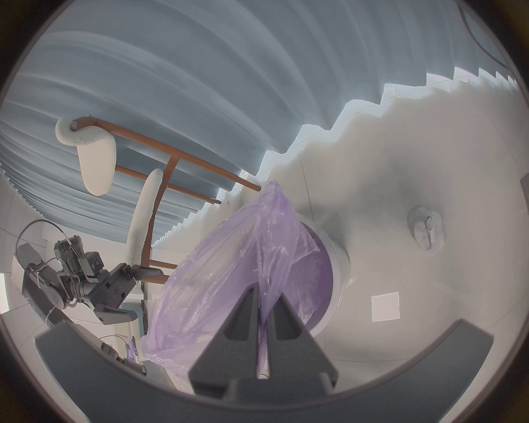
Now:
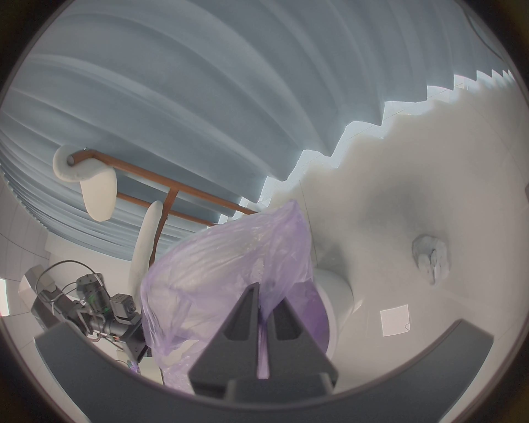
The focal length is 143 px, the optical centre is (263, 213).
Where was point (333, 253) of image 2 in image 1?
[330, 221]
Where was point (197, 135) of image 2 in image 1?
[200, 105]
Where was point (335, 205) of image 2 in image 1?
[334, 177]
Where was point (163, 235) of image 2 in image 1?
[160, 211]
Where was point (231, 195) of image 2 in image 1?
[231, 166]
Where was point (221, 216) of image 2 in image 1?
[219, 190]
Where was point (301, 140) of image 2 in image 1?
[302, 114]
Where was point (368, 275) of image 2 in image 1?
[364, 243]
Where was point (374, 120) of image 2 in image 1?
[373, 99]
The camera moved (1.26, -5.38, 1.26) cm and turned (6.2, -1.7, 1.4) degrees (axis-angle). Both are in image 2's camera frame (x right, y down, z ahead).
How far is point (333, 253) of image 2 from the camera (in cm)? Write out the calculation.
Same point in image 1: (330, 221)
Lens distortion: too large to triangulate
Depth by eye ≈ 39.1 cm
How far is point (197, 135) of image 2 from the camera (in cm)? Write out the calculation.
Same point in image 1: (200, 105)
Lens distortion: too large to triangulate
Depth by eye ≈ 43.5 cm
